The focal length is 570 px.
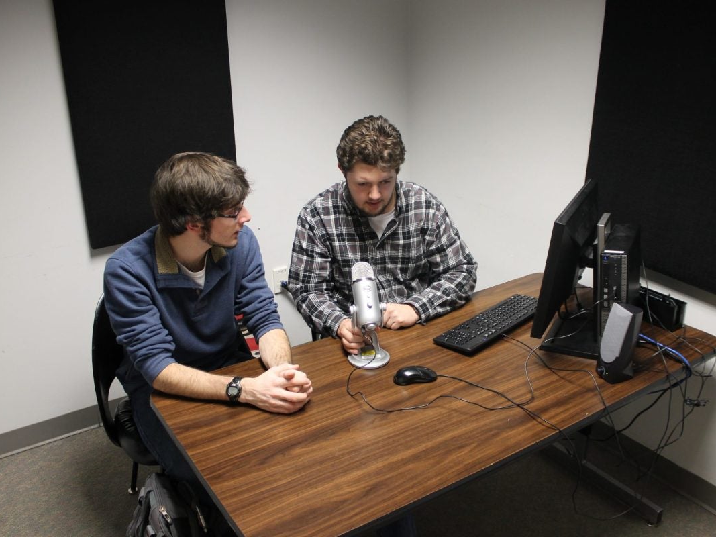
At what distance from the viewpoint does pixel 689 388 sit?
6.90 feet

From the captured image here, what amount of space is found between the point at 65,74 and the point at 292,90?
103 centimetres

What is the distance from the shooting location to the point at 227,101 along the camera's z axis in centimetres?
265

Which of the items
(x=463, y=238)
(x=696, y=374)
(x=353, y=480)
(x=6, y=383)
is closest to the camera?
(x=353, y=480)

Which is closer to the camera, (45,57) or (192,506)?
(192,506)

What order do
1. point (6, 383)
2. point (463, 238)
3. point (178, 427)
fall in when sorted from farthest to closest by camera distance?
point (463, 238), point (6, 383), point (178, 427)

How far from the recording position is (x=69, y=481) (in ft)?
7.77

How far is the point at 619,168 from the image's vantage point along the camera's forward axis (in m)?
2.14

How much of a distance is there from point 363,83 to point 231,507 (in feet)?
8.06

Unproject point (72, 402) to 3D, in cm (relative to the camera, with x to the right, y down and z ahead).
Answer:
(-132, 62, 264)

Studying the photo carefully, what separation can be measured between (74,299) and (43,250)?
252 millimetres

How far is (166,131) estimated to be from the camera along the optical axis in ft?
8.25

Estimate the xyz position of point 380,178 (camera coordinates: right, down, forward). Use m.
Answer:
(0.07, -0.29, 1.85)

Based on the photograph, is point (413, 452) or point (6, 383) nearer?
point (413, 452)

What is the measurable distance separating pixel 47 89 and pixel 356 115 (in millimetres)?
1483

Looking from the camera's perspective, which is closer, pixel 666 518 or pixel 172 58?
pixel 666 518

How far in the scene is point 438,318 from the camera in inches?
75.5

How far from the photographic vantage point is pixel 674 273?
2.03m

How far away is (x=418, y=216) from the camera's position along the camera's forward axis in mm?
2040

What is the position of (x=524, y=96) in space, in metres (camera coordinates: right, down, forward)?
(0.75, -0.77, 2.53)

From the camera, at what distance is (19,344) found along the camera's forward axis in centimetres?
244

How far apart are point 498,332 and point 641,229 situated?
79cm

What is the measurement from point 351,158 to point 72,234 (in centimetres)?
136
